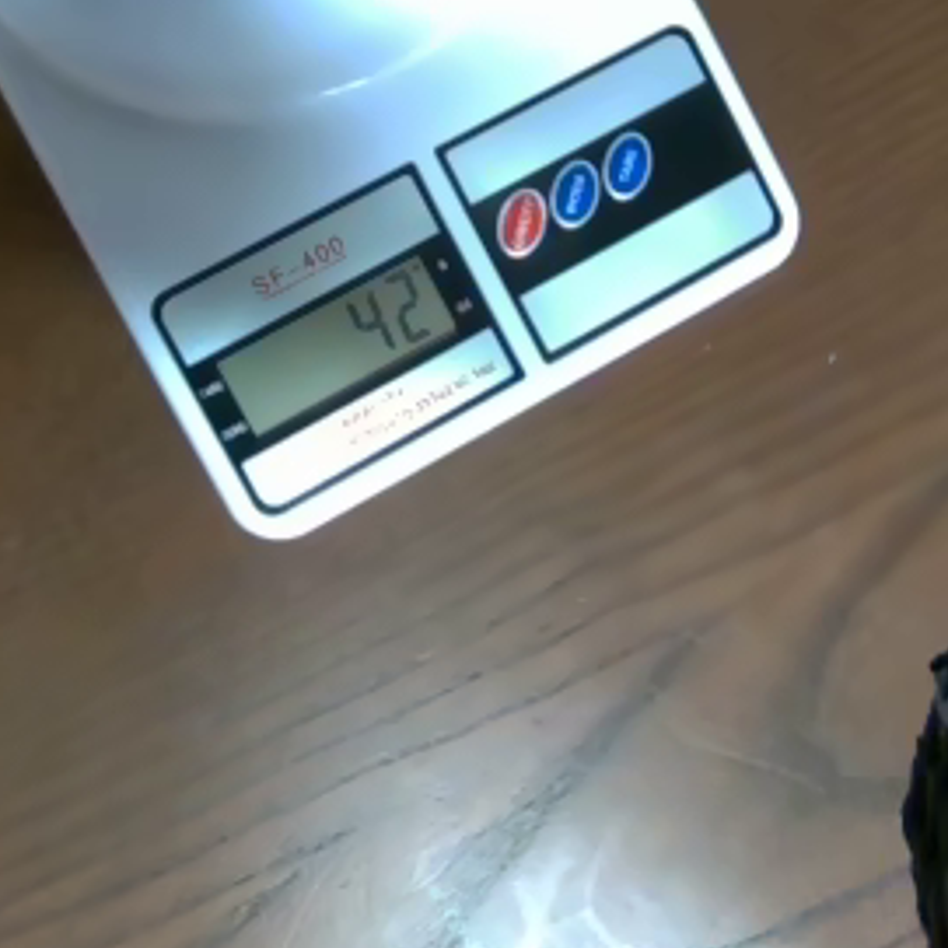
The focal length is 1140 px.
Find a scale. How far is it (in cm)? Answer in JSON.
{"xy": [411, 166], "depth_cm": 25.9}
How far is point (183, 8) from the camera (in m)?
0.237
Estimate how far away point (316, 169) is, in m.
0.255
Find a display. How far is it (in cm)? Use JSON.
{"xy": [386, 320], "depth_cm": 25.7}
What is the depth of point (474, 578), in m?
0.270
